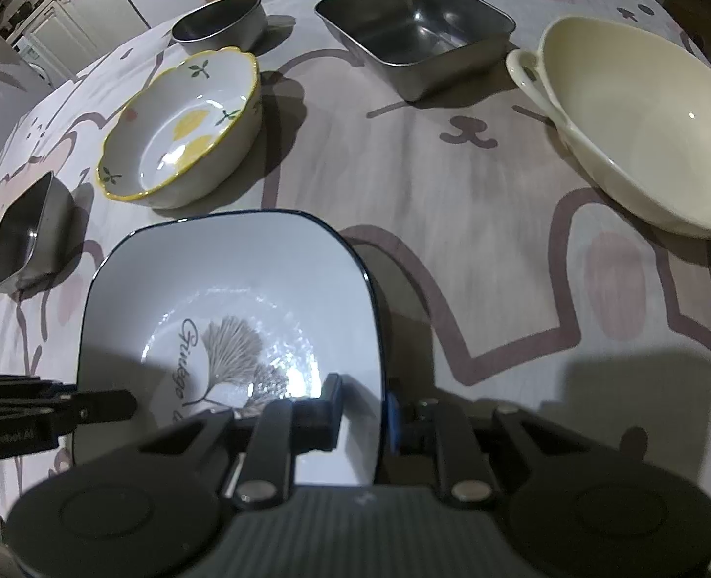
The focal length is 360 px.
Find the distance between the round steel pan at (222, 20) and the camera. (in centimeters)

About 26.8 cm from the camera.

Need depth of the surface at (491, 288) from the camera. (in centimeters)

Estimated at 15.1 cm.

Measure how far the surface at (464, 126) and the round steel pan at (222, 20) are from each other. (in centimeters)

They're about 27.5 cm apart.

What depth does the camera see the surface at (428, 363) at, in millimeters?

Close to 147 mm.

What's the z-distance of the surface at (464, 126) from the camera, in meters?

Estimated at 0.181 m.

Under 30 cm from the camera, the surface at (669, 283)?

yes

